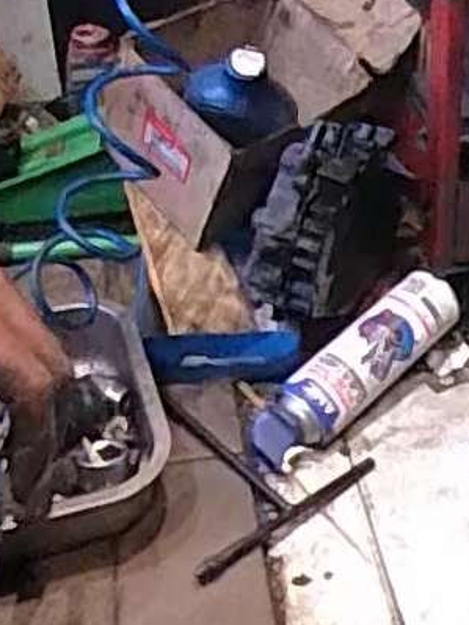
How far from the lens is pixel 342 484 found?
0.846 m

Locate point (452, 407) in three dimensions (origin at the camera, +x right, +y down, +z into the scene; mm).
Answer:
(206, 89, 905)

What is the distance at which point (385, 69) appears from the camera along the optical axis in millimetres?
974

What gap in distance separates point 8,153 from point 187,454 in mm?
458

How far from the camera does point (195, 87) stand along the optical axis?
0.893m

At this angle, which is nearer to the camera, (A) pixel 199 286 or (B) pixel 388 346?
(B) pixel 388 346

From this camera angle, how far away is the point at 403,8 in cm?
99.2

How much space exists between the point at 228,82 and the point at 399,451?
1.229 feet

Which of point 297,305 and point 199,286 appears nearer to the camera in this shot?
point 297,305

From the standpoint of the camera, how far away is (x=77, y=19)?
3.971 ft

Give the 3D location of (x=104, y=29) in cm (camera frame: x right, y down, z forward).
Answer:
(-16.4, -35.5, 117.4)

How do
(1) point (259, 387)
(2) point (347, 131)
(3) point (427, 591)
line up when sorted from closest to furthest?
(3) point (427, 591) < (2) point (347, 131) < (1) point (259, 387)

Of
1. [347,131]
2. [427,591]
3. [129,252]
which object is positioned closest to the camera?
[427,591]

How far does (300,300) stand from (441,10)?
0.925ft

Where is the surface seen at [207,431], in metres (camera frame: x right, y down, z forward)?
(-0.024, 0.106, 0.881)

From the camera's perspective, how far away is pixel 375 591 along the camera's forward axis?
0.760 m

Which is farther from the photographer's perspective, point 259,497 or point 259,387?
point 259,387

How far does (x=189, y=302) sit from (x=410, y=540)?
12.54 inches

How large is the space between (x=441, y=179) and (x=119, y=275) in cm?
38.2

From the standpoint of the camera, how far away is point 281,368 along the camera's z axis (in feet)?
3.040

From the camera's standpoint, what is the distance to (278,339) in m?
0.910

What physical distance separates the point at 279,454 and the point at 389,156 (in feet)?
0.924

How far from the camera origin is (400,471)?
2.798 feet
